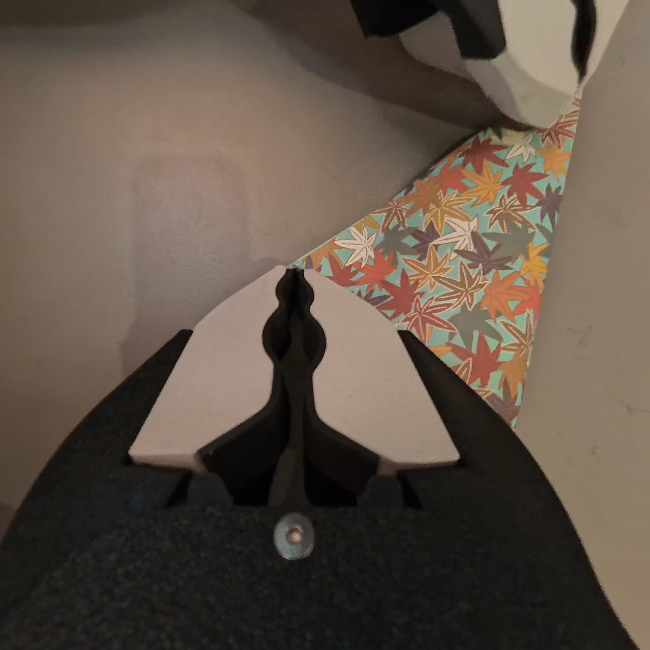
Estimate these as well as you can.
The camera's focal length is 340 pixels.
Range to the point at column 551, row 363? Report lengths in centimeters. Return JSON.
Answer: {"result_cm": 15}
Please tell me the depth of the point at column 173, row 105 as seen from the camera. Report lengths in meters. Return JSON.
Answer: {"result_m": 0.14}
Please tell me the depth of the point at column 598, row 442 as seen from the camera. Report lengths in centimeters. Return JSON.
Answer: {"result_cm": 15}
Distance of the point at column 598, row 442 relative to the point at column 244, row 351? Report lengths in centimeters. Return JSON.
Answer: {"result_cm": 15}
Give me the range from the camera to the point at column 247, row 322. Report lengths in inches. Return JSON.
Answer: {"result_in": 4}
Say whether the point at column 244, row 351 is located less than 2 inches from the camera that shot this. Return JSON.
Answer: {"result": false}
